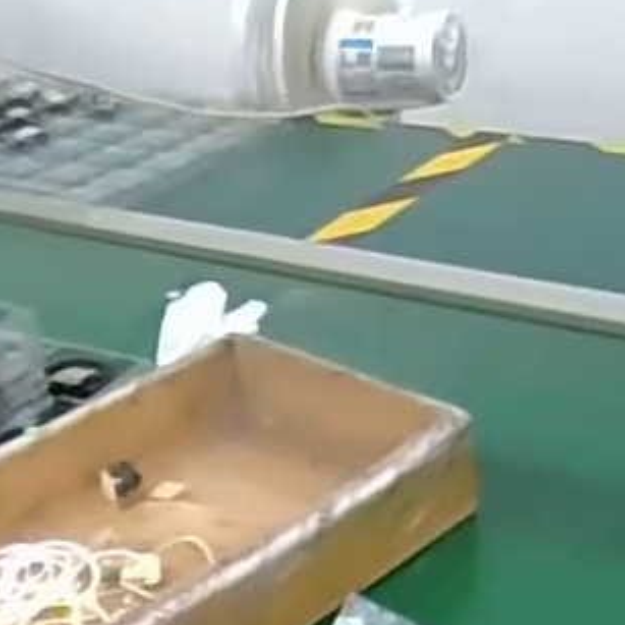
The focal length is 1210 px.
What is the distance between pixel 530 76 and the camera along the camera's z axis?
1998mm

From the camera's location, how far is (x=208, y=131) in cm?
132.1

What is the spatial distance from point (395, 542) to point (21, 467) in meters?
0.20

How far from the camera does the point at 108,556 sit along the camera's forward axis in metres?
0.58

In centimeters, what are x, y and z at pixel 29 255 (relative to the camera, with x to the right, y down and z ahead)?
(-25.8, -5.1, 111.2)

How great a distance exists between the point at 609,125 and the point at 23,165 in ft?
3.45

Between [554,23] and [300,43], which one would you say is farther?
[554,23]

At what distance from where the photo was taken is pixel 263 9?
1451 millimetres

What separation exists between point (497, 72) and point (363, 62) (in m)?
0.63

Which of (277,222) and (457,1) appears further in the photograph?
(457,1)

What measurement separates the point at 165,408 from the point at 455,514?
181 millimetres

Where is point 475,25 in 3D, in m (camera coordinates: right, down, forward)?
(0.268, -0.470, 2.027)

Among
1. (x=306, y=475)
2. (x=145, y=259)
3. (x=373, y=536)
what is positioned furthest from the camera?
(x=145, y=259)

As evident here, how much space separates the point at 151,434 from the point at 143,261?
18.42 inches

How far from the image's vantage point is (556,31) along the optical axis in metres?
1.95

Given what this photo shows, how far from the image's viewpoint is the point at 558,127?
2018 mm

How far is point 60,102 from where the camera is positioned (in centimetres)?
146.2

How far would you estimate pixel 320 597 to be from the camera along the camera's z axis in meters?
0.54

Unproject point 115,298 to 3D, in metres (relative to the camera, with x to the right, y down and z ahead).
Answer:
(-0.180, -0.013, 1.108)

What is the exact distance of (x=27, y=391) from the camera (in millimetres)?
750

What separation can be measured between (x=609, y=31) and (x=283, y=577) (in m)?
1.57

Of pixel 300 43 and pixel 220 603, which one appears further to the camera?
pixel 300 43

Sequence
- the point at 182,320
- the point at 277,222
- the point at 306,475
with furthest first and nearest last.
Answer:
the point at 277,222 → the point at 182,320 → the point at 306,475
